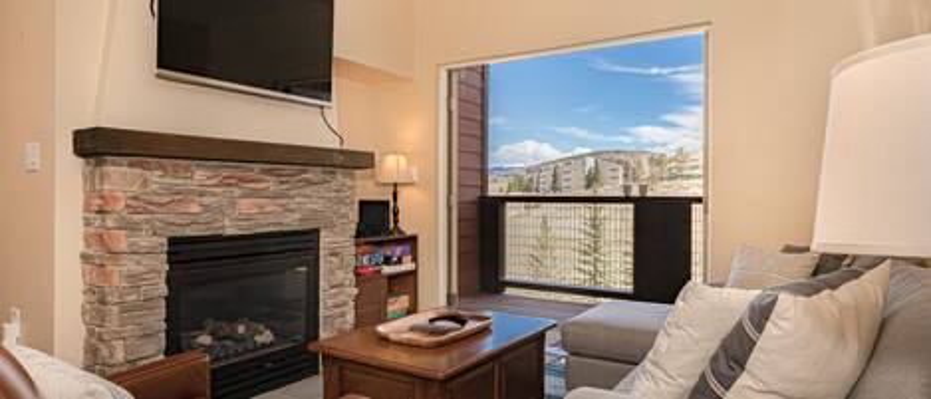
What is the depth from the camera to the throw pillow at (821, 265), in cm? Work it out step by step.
Edges: (781, 249), (848, 264)
True size parallel to the image plane: about 30.4 cm
Size in pixels = sqrt((848 - 781)^2 + (264 - 249)^2) = 69 px
Focal length: about 580 px
Distance = focal length * true size / size in pixels = 580 * 30.4 / 69 = 255.5 cm
